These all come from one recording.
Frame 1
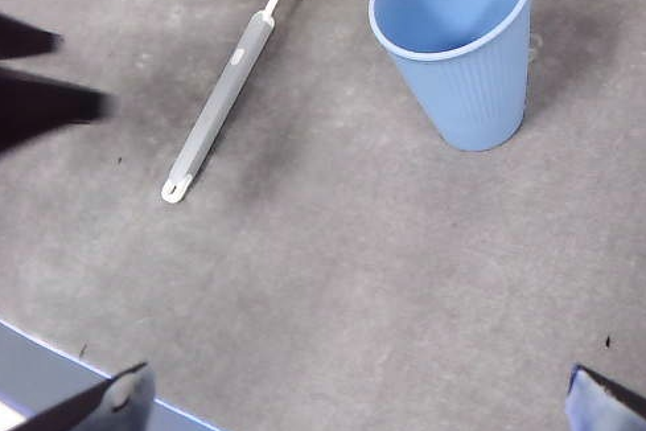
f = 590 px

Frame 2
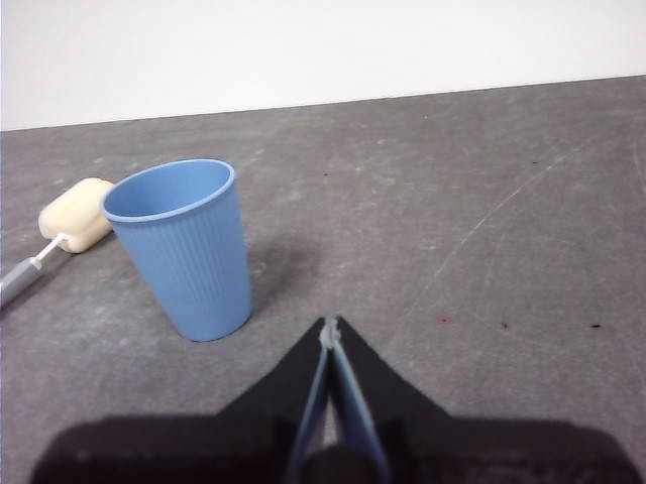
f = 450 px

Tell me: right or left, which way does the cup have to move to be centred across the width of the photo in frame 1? left
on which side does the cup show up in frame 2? left
